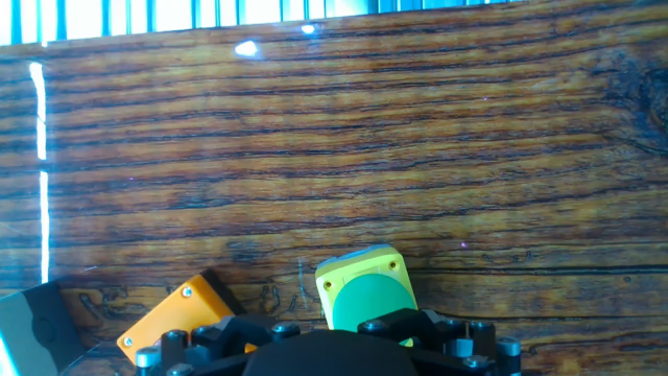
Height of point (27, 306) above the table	0.046 metres.
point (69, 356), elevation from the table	0.023 metres.
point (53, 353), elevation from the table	0.040 metres.
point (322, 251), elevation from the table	0.000 metres.
